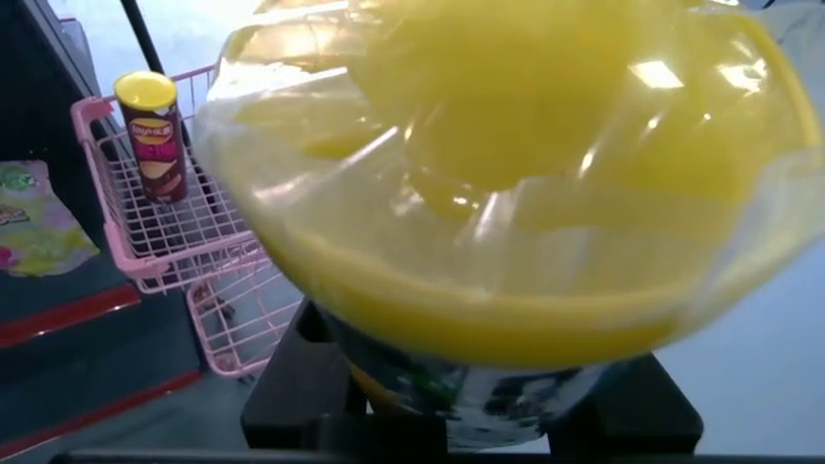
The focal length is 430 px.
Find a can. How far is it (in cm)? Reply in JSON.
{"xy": [145, 88], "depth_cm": 54.9}
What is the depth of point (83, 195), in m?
0.748
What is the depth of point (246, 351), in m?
1.149
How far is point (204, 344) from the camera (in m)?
1.051
